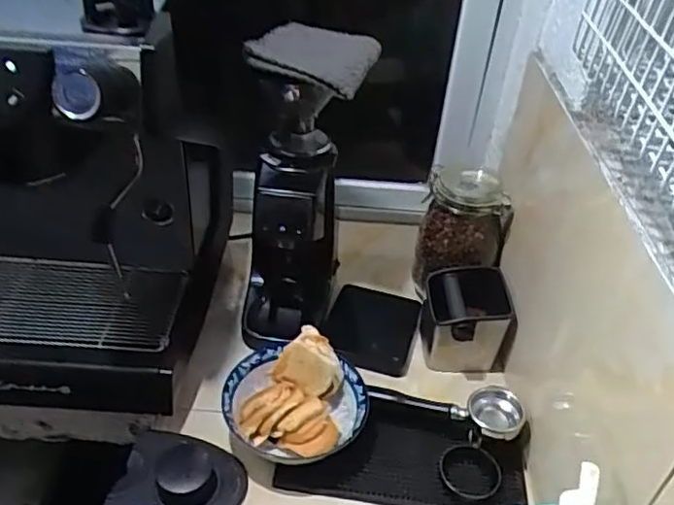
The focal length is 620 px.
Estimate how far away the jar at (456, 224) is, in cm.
96.9
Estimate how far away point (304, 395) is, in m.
0.724
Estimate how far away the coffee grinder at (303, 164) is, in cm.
87.3
